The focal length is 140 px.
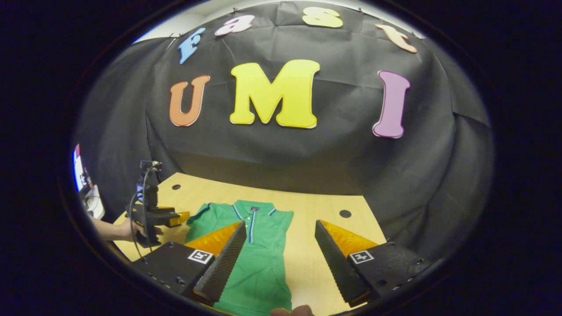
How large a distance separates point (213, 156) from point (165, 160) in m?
0.436

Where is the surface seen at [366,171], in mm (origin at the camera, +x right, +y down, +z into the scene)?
(372, 50, 531)

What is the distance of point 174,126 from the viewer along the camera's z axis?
0.568 meters

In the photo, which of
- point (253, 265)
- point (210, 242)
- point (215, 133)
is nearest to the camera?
point (210, 242)

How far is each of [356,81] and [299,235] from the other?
2.146 ft

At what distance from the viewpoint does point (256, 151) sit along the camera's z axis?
568mm

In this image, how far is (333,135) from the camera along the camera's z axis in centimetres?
48.1

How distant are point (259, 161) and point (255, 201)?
202mm

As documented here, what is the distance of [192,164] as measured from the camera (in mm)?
665

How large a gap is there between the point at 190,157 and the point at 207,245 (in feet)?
2.328

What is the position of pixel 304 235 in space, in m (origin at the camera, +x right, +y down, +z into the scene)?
(0.077, 0.288, 0.418)

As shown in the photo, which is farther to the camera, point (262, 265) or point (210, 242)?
point (262, 265)

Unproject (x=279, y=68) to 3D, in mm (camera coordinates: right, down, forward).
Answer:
(-8, -396, 414)

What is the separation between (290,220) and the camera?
0.486m

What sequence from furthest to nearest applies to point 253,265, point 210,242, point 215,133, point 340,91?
point 215,133 → point 340,91 → point 253,265 → point 210,242

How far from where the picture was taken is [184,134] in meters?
0.578

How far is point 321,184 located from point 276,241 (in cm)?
34.9

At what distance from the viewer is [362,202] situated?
1.898 feet

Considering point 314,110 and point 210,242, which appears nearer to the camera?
point 210,242

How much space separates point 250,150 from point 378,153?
1.749 ft

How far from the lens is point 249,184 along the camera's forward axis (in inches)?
26.72

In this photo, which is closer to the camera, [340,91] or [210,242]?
[210,242]

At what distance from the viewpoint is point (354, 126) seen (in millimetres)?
447
